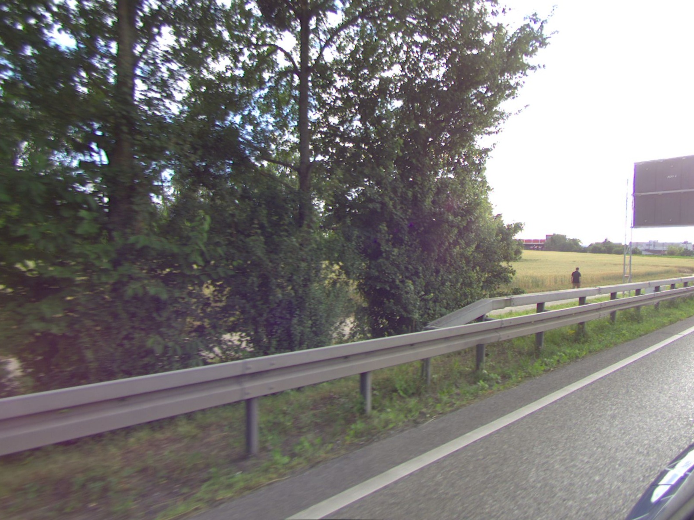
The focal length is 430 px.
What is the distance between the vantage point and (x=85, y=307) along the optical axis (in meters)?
4.36

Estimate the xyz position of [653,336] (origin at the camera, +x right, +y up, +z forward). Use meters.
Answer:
(5.82, -1.41, 8.38)

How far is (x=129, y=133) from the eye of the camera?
4783 mm

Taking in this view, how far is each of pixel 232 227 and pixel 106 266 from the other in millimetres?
1761

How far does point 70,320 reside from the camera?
4409 mm

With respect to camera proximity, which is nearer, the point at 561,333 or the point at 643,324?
the point at 561,333

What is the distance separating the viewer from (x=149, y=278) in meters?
4.92

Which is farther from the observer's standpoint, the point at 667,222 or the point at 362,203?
the point at 667,222

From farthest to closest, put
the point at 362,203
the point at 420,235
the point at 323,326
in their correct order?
the point at 323,326
the point at 420,235
the point at 362,203

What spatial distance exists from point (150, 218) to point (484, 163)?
7.76 meters

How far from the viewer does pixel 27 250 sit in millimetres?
5007

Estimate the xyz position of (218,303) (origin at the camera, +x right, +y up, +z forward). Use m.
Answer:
(-1.80, -0.59, 6.00)

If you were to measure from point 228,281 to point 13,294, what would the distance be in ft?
7.96

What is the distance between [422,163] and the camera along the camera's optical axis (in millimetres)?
8683

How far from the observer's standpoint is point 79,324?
4.31 meters

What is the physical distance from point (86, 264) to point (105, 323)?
25.1 inches

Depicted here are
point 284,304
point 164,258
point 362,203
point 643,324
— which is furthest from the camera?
point 643,324

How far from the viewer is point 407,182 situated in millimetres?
8274

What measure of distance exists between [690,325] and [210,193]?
1053 cm

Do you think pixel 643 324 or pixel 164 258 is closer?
pixel 164 258

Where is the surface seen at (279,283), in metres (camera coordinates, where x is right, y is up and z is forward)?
(-0.94, -0.32, 5.99)

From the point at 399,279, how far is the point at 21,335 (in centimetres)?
536

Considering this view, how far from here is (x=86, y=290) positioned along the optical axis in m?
4.66
